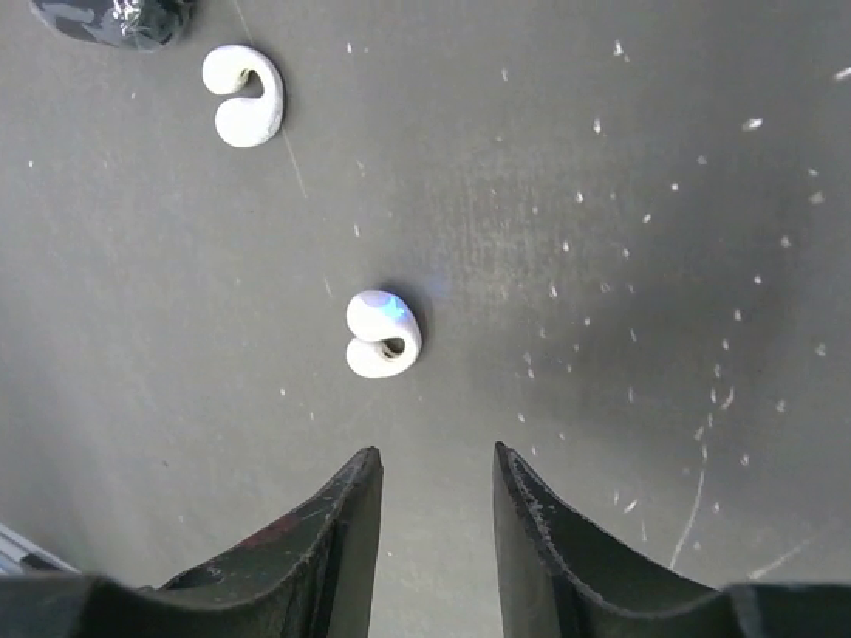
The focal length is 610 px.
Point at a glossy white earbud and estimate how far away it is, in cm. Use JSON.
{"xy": [248, 123], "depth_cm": 17.4}
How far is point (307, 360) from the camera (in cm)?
21.5
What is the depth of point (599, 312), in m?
0.147
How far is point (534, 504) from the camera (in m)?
0.104
